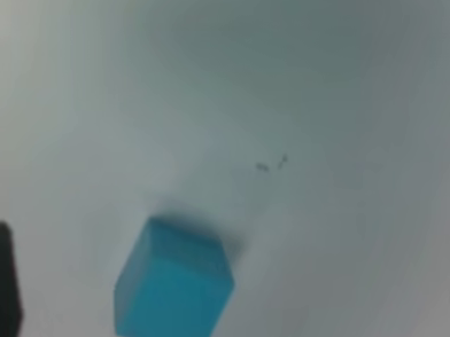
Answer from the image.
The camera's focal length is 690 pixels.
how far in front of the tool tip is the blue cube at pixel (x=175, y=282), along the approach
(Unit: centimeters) 14.2 cm
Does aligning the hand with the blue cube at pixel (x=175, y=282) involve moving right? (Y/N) N
